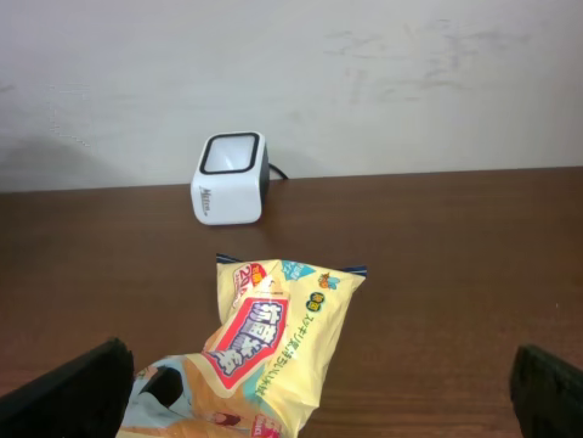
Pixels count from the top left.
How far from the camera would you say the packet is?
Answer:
~25.3 cm
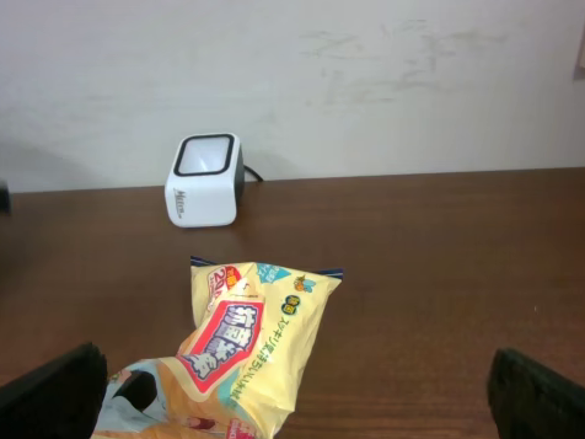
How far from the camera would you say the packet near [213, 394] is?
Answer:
~25.0 cm
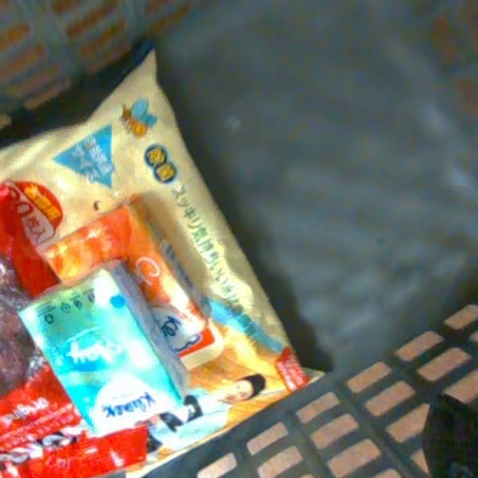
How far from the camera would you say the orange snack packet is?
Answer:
~22.6 cm
